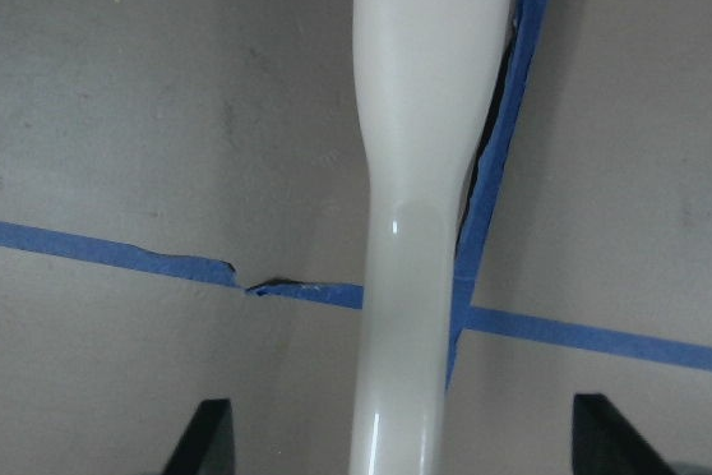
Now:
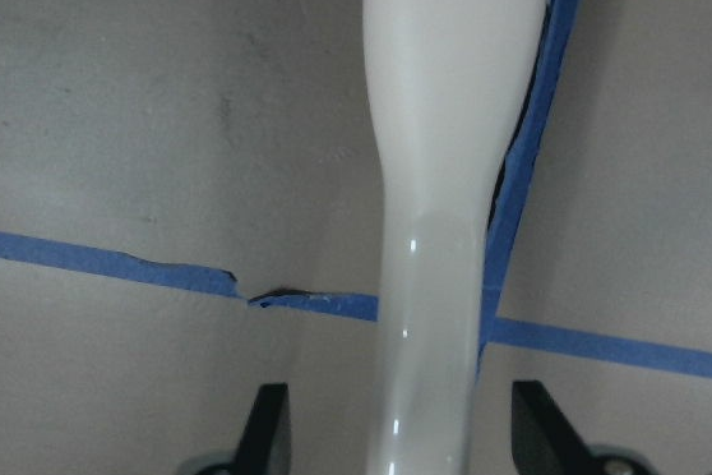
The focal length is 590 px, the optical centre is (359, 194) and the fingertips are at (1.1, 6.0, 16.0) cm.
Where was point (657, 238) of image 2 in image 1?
[613, 234]
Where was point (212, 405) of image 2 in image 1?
[209, 388]
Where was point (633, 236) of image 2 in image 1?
[592, 233]
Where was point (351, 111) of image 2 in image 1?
[342, 118]
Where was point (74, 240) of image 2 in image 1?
[86, 233]
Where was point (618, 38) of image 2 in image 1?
[575, 57]
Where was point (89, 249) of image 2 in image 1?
[100, 241]
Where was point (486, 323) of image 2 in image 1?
[462, 311]
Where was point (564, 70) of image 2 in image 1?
[529, 85]
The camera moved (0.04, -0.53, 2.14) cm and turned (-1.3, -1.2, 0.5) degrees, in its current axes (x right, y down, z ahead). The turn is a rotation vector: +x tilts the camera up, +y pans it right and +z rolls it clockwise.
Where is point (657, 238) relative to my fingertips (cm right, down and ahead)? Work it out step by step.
In image 1: (613, 234)
Lens distortion: small
Without the rotation = (613, 234) rotated by (1.3, 1.2, -0.5) degrees = (628, 219)
Shift in x = 628 − 657 = -29 px
Pixels from centre = 628 − 359 = 269 px
Depth = (focal length × move right − pixels from centre × move ahead) / shift = (590 × 0.04 − 269 × 2.14) / (-29) = (23.6 − 575.66) / (-29) = -552.06 / (-29) = 19.0 cm
Right of the camera = (x − centre x) × depth / focal length = (657 − 359) × 19.0 / 590 = 9.6 cm
Down from the camera = (y − centre y) × depth / focal length = (238 − 194) × 19.0 / 590 = 1.4 cm
Offset = (right, down, depth) − fingertips = (9.6, 1.4, 19.0) − (1.1, 6.0, 16.0) = (8.5, -4.6, 3.0) cm
Would the fingertips close on that exact spot? no
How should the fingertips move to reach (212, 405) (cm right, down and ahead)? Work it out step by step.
In image 1: (209, 388)
Lens distortion: small
Without the rotation = (209, 388) rotated by (1.3, 1.2, -0.5) degrees = (225, 374)
Shift in y = 374 − 405 = -31 px
Pixels from centre = 374 − 194 = 180 px
Depth = (focal length × move down − pixels from centre × move ahead) / shift = (590 × (-0.53) − 180 × 2.14) / (-31) = (-312.7 − 385.2) / (-31) = -697.9 / (-31) = 22.5 cm
Right of the camera = (x − centre x) × depth / focal length = (212 − 359) × 22.5 / 590 = -5.6 cm
Down from the camera = (y − centre y) × depth / focal length = (405 − 194) × 22.5 / 590 = 8.0 cm
Offset = (right, down, depth) − fingertips = (-5.6, 8.0, 22.5) − (1.1, 6.0, 16.0) = (-6.7, 2.0, 6.5) cm
Would the fingertips close on that exact spot? no
